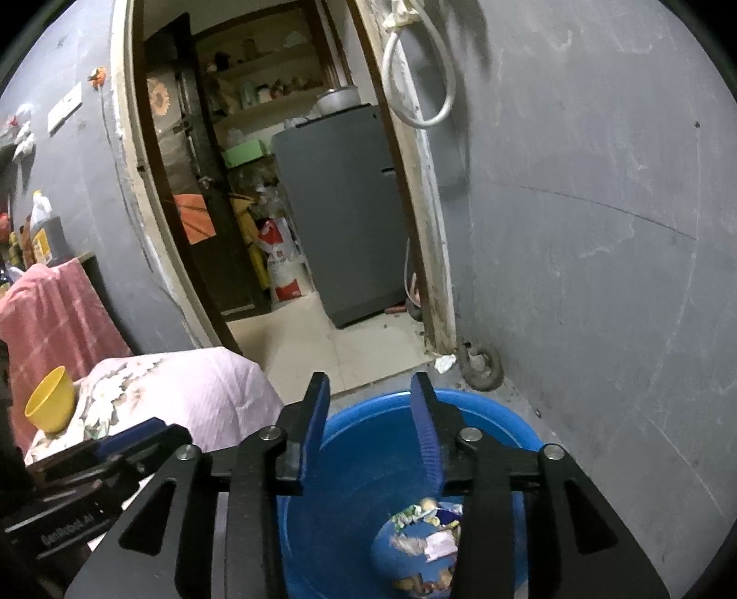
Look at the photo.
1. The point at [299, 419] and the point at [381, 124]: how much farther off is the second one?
Roughly 81.5 cm
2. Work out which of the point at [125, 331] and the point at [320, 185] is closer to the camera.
The point at [125, 331]
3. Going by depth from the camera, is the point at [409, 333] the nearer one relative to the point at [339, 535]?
No
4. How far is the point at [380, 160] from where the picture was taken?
Roughly 95.8 cm
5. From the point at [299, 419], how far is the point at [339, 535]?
Roughly 33.8 cm
